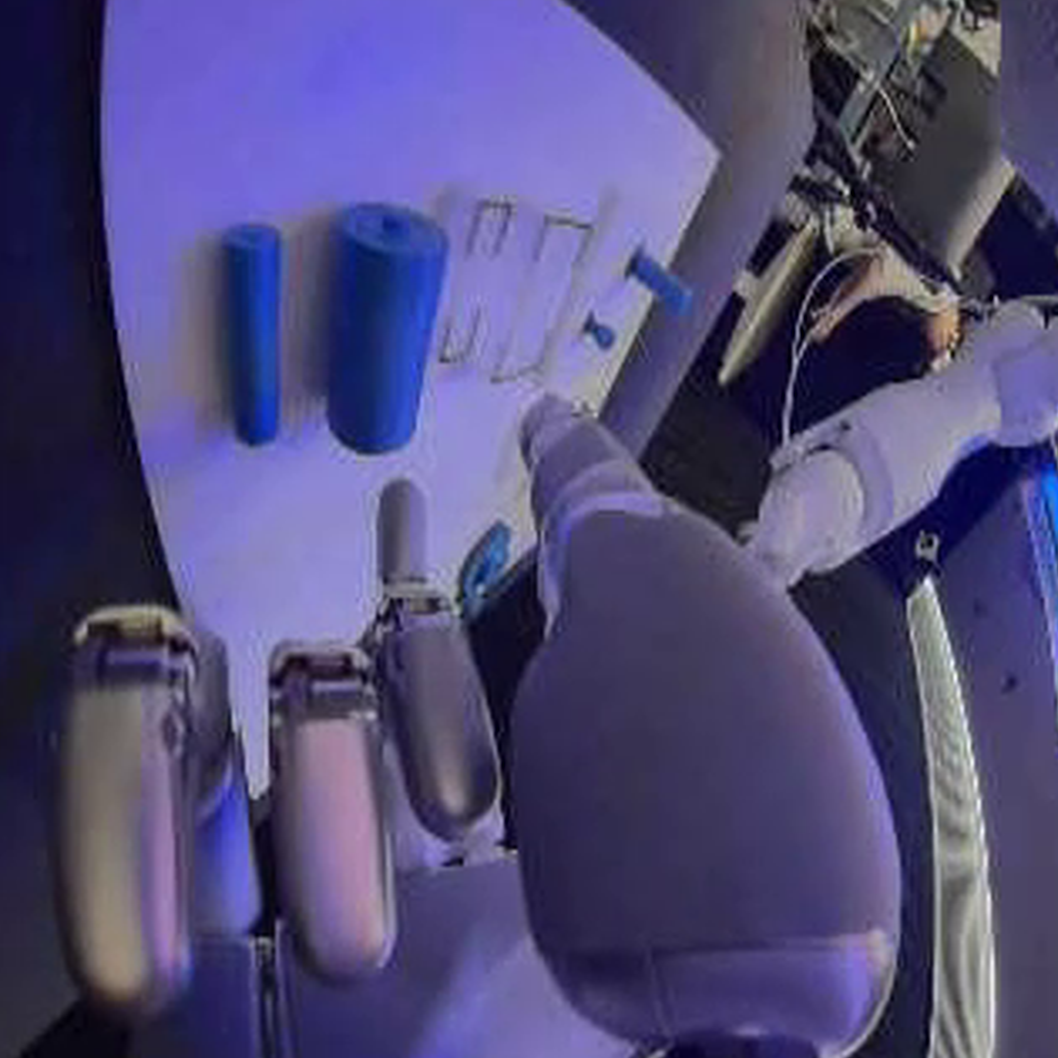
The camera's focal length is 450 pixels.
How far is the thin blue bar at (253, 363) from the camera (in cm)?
10.0
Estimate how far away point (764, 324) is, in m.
1.439
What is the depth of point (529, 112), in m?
0.133
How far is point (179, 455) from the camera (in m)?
0.112
